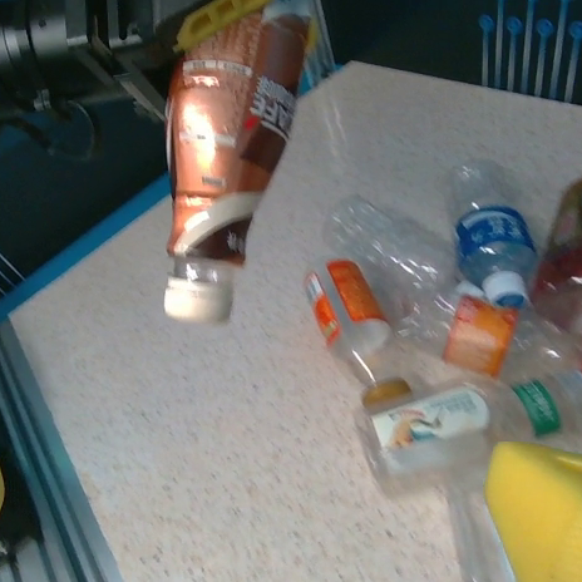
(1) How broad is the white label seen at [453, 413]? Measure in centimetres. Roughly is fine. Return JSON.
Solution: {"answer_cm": 3}
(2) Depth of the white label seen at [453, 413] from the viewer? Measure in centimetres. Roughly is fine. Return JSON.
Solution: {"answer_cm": 34}
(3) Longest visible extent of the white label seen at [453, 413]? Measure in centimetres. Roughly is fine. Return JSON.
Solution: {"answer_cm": 8}
